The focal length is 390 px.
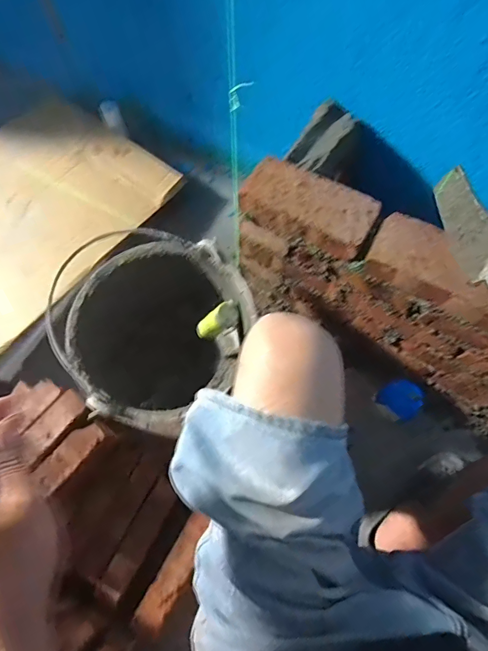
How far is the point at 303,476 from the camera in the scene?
349 mm

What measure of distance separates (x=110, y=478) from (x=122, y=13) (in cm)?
97.6

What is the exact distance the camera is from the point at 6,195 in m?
0.962

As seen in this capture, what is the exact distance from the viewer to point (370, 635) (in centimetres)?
33.9

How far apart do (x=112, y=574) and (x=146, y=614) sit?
8.3cm

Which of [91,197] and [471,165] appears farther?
[91,197]

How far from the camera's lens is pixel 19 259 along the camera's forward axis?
84.6 centimetres

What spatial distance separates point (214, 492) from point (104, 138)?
3.271 ft

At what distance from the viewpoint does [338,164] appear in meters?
0.727

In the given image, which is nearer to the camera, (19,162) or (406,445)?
(406,445)

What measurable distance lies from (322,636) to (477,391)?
1.890 feet

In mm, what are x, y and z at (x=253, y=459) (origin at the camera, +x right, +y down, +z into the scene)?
(9, 125, 363)

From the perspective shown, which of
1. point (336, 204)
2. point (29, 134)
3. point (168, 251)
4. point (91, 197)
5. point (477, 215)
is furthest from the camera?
point (29, 134)

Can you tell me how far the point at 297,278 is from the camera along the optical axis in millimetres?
753

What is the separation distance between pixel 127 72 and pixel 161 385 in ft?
2.443

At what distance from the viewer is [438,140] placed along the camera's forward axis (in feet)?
2.314

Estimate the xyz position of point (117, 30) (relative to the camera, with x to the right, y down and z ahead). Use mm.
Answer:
(-284, -662, 878)

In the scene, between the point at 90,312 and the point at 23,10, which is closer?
the point at 90,312

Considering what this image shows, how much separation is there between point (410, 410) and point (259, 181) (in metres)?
0.520

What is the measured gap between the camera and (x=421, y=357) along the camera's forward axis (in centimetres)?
74.8

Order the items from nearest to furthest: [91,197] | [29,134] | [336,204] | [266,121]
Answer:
[336,204] < [266,121] < [91,197] < [29,134]

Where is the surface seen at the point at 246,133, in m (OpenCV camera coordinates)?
(0.005, -0.423, 0.859)

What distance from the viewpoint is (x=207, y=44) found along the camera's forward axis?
0.789m
